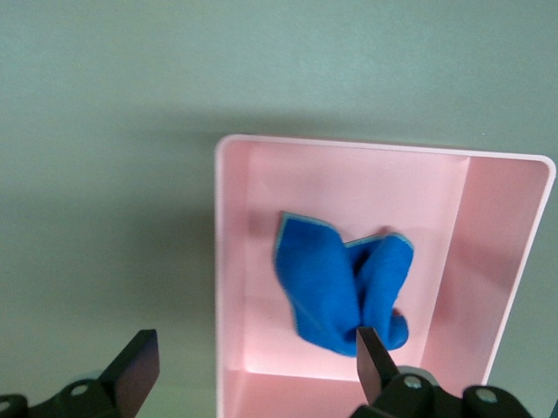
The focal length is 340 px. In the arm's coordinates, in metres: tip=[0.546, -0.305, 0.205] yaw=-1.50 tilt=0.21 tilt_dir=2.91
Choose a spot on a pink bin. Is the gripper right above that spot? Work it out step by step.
Pink bin: at (467, 206)
Where the gripper would land: (281, 204)
Error right in the picture ≈ 0.192 m
Error up in the picture ≈ 0.003 m
Picture right, in the arm's axes = (cos(yaw), sin(yaw)) = (cos(-1.50), sin(-1.50)) = (0.071, -0.997)
Picture up, in the arm's axes = (-sin(yaw), cos(yaw)) = (0.997, 0.071)
Move = error right × picture right + error up × picture up = 0.192 × (0.071, -0.997) + 0.003 × (0.997, 0.071) = (0.017, -0.191) m
New position = tip + move = (0.546, -0.305) + (0.017, -0.191) = (0.563, -0.496) m
Length of the move = √(0.017² + (-0.191)²) = 0.192 m
Lined up (within 0.02 m)? 0.192 ≥ 0.02, so no
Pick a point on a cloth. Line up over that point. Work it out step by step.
Cloth: at (342, 286)
Where the gripper would land: (281, 204)
Error right in the picture ≈ 0.062 m
Error up in the picture ≈ -0.065 m
Picture right, in the arm's axes = (cos(yaw), sin(yaw)) = (cos(-1.50), sin(-1.50)) = (0.071, -0.997)
Picture up, in the arm's axes = (-sin(yaw), cos(yaw)) = (0.997, 0.071)
Move = error right × picture right + error up × picture up = 0.062 × (0.071, -0.997) + (-0.065) × (0.997, 0.071) = (-0.060, -0.066) m
New position = tip + move = (0.546, -0.305) + (-0.060, -0.066) = (0.486, -0.371) m
Length of the move = √((-0.060)² + (-0.066)²) = 0.089 m
Lined up before moving (within 0.02 m)? 0.089 ≥ 0.02, so no
